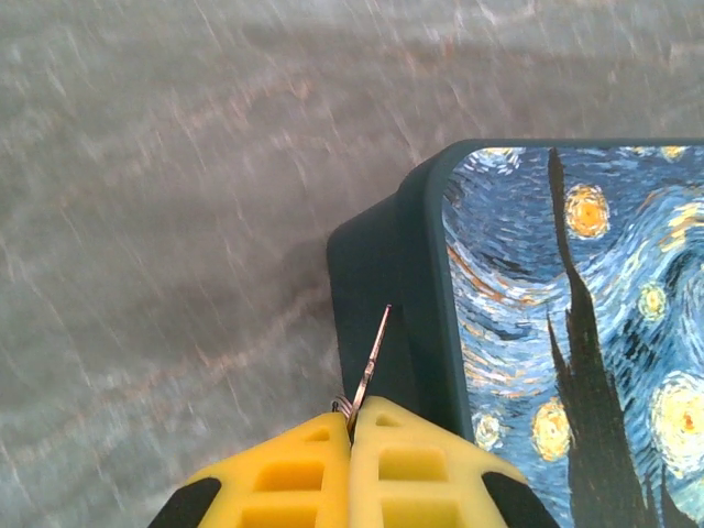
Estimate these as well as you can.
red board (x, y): No red board visible.
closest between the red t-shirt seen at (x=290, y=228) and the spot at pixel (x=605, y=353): Red t-shirt not found.
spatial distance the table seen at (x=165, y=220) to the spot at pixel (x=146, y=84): 45 millimetres.
